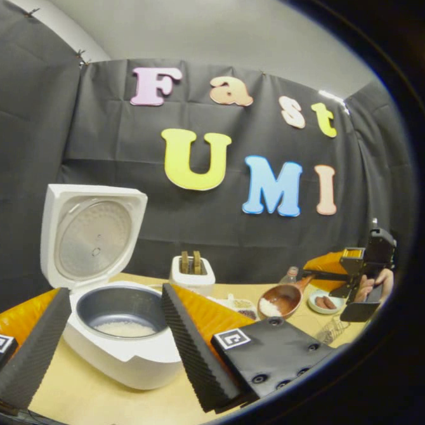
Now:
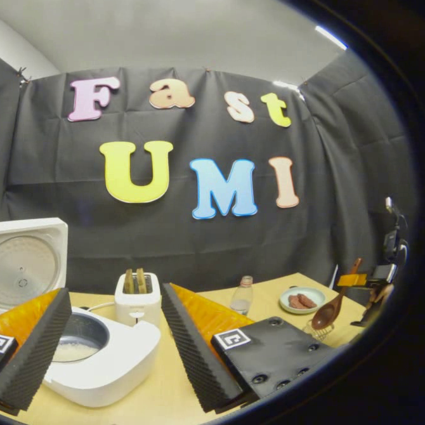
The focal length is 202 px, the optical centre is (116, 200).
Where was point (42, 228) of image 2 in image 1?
[126, 195]
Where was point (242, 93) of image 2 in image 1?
[295, 99]
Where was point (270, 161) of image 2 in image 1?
[316, 168]
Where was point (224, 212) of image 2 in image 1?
[271, 210]
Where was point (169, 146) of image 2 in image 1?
[227, 139]
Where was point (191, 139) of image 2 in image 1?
[247, 136]
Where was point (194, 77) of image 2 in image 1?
[251, 78]
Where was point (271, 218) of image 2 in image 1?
[311, 222]
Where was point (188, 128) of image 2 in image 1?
[245, 125]
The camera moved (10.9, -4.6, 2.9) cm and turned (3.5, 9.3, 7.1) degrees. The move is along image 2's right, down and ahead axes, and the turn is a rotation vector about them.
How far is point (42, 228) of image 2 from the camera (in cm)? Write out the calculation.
Match in image 1: (126, 195)
Lens distortion: too large to triangulate
Depth ~ 39.2 cm
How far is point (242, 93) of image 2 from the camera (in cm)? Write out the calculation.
Match in image 1: (295, 99)
Lens distortion: too large to triangulate
Depth ~ 90.5 cm
